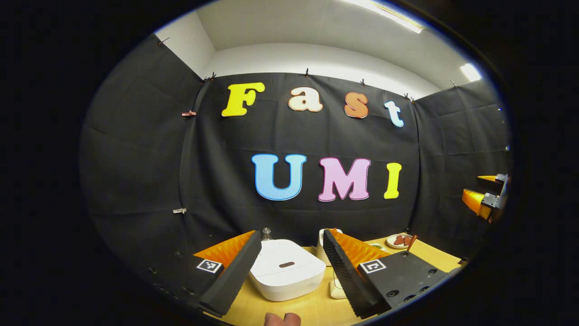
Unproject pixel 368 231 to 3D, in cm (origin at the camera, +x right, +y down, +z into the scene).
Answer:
(56.6, 54.3, 83.8)

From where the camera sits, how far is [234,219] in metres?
0.814

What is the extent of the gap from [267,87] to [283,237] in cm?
117.1

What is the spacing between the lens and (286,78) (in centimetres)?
89.4

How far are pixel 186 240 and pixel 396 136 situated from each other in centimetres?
176.8

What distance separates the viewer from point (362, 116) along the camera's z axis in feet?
2.968

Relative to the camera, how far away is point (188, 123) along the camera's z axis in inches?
31.64

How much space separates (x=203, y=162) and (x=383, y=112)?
4.566 feet

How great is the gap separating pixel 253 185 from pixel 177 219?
58.5cm

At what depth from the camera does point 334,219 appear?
0.839 m

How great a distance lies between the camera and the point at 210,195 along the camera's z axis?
0.818 meters

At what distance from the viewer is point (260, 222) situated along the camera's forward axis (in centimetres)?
82.4

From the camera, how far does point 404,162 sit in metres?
0.883

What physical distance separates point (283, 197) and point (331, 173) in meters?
0.335

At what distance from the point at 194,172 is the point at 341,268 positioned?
0.988 meters

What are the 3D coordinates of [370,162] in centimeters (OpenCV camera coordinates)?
(54.0, -2.5, 87.4)

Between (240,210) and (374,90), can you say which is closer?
(240,210)

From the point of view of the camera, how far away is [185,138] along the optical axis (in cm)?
78.5

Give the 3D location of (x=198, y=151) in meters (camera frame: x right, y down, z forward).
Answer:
(-0.614, -0.104, 0.823)
